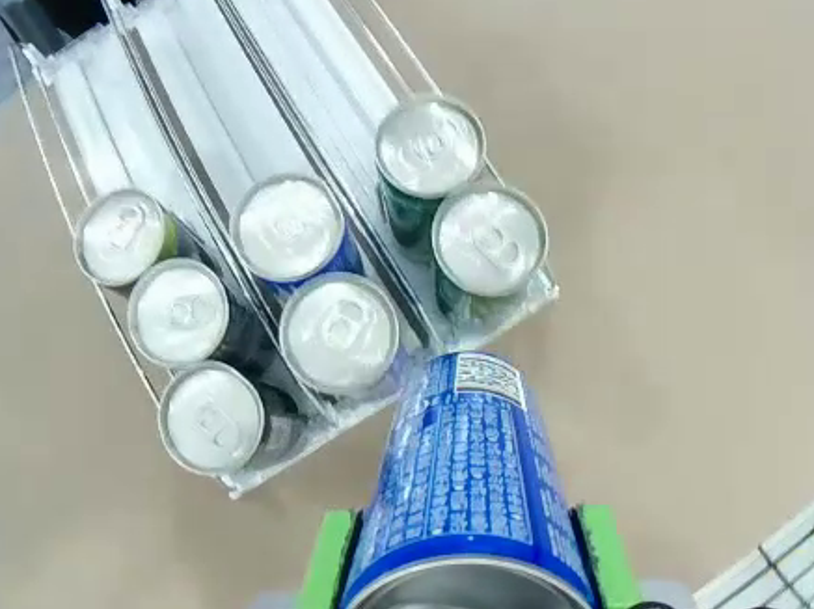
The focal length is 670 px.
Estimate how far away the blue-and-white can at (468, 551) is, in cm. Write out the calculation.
Physical size: about 4.5 cm
Edge pixels: (354, 551), (580, 551)
Size in the image = 580 - 354 = 226 px
Distance from the camera = focal length * physical size / size in the image = 670 * 4.5 / 226 = 13.3 cm
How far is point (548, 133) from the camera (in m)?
0.456
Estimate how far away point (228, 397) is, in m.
0.293
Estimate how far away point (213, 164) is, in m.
0.433
